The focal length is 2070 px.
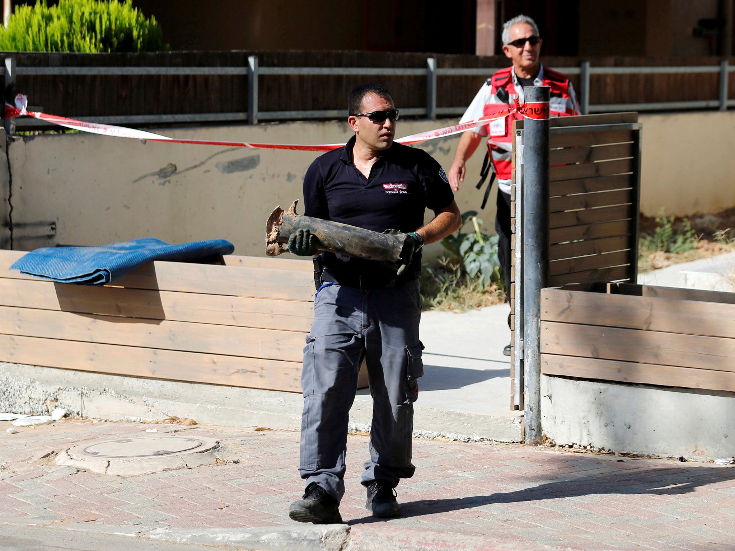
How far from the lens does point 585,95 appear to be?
2391 cm

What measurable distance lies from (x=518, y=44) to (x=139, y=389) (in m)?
3.24

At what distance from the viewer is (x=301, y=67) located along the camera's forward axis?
1864 centimetres

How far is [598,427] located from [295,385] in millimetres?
1958

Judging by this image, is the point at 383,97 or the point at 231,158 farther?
the point at 231,158

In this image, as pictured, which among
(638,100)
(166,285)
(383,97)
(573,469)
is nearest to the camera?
(383,97)

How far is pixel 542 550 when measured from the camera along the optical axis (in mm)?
7484

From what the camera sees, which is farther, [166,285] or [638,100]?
[638,100]

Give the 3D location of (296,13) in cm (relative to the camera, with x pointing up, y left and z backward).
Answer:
(340, 91, -2687)

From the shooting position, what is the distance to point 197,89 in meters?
17.3

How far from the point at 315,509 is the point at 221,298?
3.84 m

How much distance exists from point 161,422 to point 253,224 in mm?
5678

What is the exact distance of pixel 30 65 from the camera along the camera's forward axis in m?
15.0

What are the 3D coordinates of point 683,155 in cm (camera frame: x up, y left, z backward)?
(151, -395, -2594)

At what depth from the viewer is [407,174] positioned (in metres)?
8.45

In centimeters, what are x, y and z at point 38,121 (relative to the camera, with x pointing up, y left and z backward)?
(115, 246, -1546)

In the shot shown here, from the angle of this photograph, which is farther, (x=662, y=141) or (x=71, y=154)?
(x=662, y=141)

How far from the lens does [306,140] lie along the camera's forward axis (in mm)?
18578

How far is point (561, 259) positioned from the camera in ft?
36.6

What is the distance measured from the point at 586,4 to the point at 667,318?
75.9 feet

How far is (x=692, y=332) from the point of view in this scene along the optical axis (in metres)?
9.66

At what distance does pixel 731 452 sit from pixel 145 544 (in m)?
3.16

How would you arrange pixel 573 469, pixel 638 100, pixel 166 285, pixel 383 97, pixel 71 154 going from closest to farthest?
pixel 383 97, pixel 573 469, pixel 166 285, pixel 71 154, pixel 638 100
